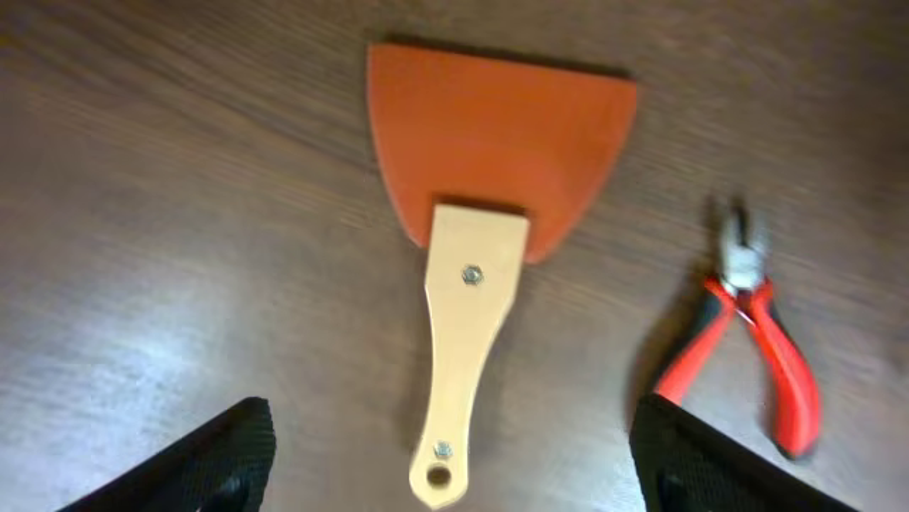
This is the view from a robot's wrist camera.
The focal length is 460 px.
Question: Pushing the orange scraper @ column 500, row 132 in a straight line until it touches the red-handled pliers @ column 740, row 289: which way does the orange scraper @ column 500, row 132 travel in the camera's view, left or right?
Answer: right

Question: An arrow drawn on the photo from the wooden handle @ column 477, row 241 to the red-handled pliers @ column 740, row 289 points which way horizontally, left or right?
Answer: right

